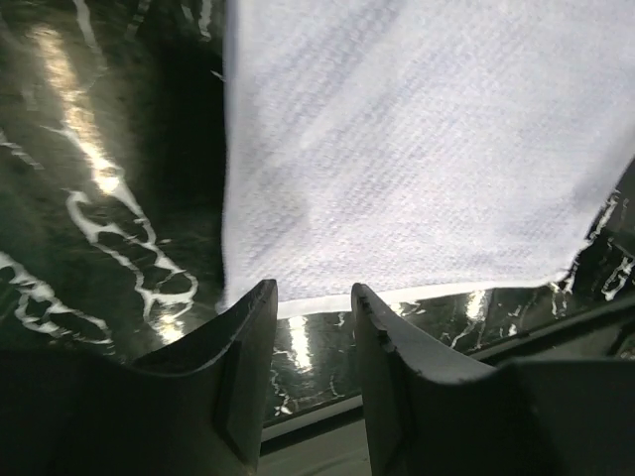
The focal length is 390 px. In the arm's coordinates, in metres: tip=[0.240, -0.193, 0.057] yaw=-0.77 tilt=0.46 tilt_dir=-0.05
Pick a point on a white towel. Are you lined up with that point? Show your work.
White towel: pixel (429, 148)
Going straight down, the gripper lands at: (283, 236)
Error right in the image ≈ 0.072 m
Error up in the image ≈ 0.036 m
Image right, in the arm's axes = (cos(yaw), sin(yaw)) = (cos(-0.77), sin(-0.77)) = (0.718, -0.696)
Image up, in the arm's axes = (-sin(yaw), cos(yaw)) = (0.696, 0.718)
Move = error right × image right + error up × image up = 0.072 × (0.718, -0.696) + 0.036 × (0.696, 0.718) = (0.077, -0.024) m
New position = tip + move = (0.240, -0.193) + (0.077, -0.024) = (0.317, -0.217) m
Length of the move = √(0.077² + (-0.024)²) = 0.081 m
Lined up (within 0.02 m)? 0.081 ≥ 0.02, so no
